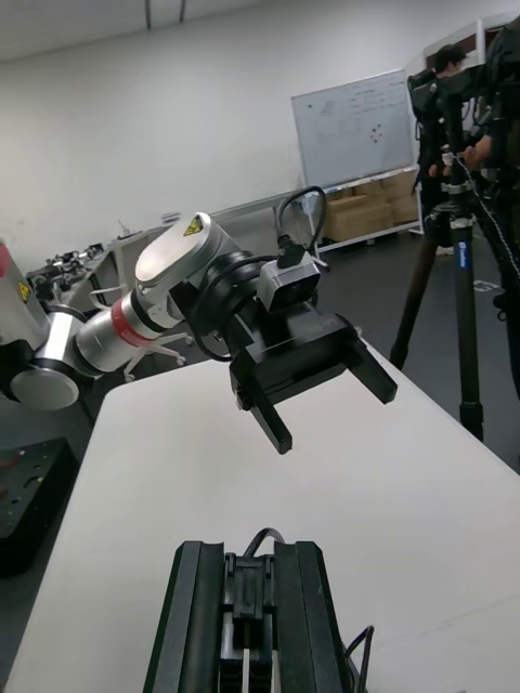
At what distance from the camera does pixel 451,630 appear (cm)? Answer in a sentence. In this image, the depth of pixel 451,630 is roughly 43.9 centimetres.
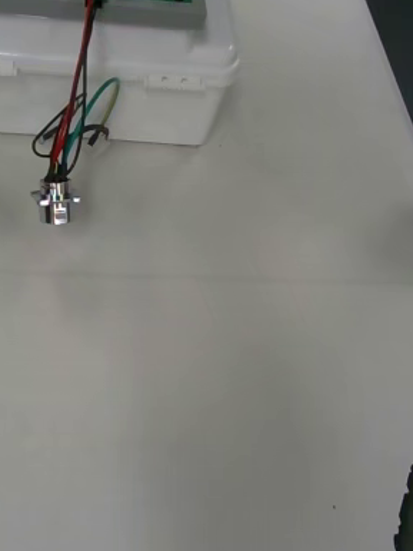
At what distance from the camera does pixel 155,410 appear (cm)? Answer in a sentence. In this image, the depth of pixel 155,410 is roughly 40.0 centimetres.
